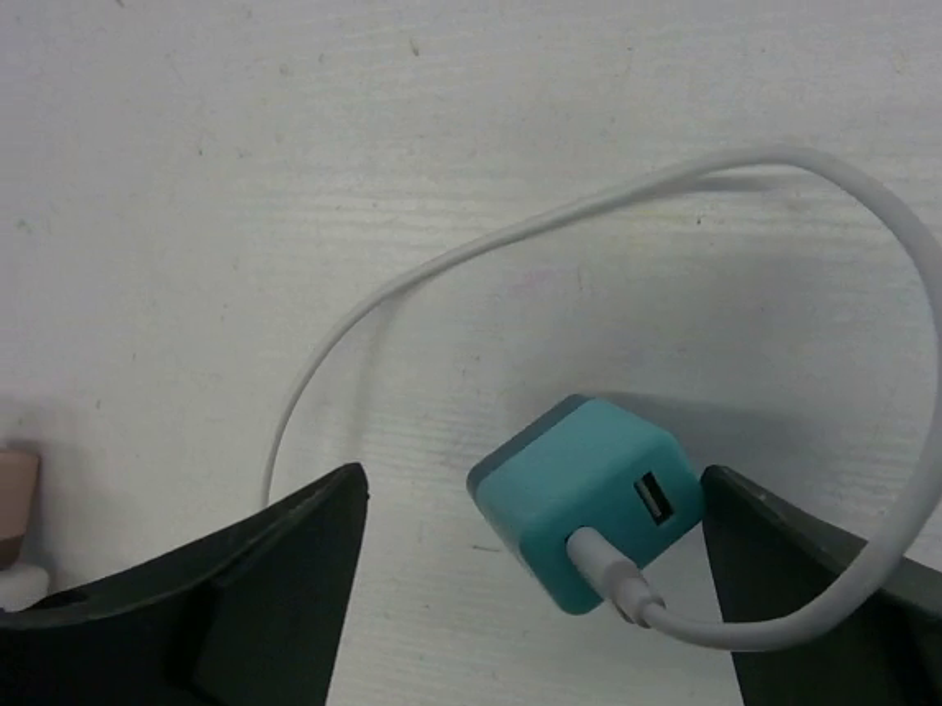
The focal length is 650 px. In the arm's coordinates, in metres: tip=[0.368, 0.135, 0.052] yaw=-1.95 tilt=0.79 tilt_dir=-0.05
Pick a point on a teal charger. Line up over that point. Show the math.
Teal charger: pixel (593, 467)
Where the gripper would land: (532, 481)
Offset right in the picture ≈ 0.017 m
Offset up in the picture ≈ 0.007 m
Picture right, in the arm's axes = (cos(yaw), sin(yaw)) = (cos(-1.95), sin(-1.95)) = (-0.370, -0.929)
Picture up, in the arm's axes = (-sin(yaw), cos(yaw)) = (0.929, -0.370)
Move = offset right × picture right + offset up × picture up = 0.017 × (-0.370, -0.929) + 0.007 × (0.929, -0.370) = (0.000, -0.018) m
Goal = tip + move = (0.368, 0.135) + (0.000, -0.018) = (0.368, 0.117) m
Length of the move = √(0.000² + (-0.018)²) = 0.018 m
Lined up before the move (within 0.02 m)? 0.018 < 0.02, so yes
